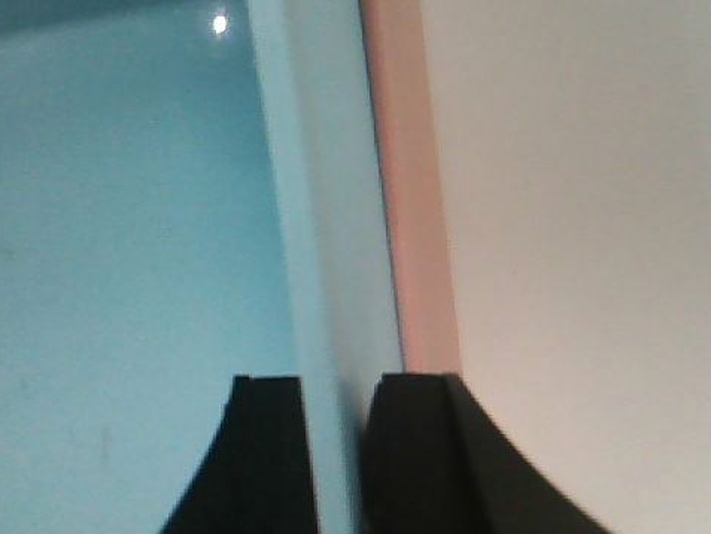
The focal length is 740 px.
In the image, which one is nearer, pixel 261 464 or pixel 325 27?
pixel 261 464

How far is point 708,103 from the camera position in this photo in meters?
0.248

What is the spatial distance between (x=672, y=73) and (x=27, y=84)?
0.683 ft

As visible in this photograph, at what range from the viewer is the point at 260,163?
0.224 metres

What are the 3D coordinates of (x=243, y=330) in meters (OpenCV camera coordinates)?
(-0.033, 0.019, 0.220)

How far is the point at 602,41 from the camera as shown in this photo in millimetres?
251

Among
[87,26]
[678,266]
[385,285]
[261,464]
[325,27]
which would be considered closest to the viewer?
[261,464]

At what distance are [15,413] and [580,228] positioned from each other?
195mm

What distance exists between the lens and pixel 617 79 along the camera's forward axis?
0.831 feet

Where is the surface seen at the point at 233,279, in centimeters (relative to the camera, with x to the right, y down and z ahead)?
(-3.6, 0.4, 22.0)

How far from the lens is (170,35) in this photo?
0.715 ft

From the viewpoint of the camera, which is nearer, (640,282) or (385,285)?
(385,285)

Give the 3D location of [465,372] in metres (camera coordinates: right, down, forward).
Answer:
(0.040, 0.038, 0.272)

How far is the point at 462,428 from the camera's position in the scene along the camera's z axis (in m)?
0.093

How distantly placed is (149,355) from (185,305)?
19mm

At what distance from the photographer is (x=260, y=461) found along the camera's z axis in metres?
0.088

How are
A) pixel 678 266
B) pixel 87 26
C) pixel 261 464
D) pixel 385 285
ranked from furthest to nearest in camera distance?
1. pixel 678 266
2. pixel 87 26
3. pixel 385 285
4. pixel 261 464

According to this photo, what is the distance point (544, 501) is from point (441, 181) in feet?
0.627

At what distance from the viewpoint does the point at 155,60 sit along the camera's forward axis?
0.716 ft

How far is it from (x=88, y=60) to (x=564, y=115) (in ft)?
0.520

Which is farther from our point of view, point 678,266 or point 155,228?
point 678,266

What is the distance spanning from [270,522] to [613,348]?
21.3cm

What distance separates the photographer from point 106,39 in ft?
0.715
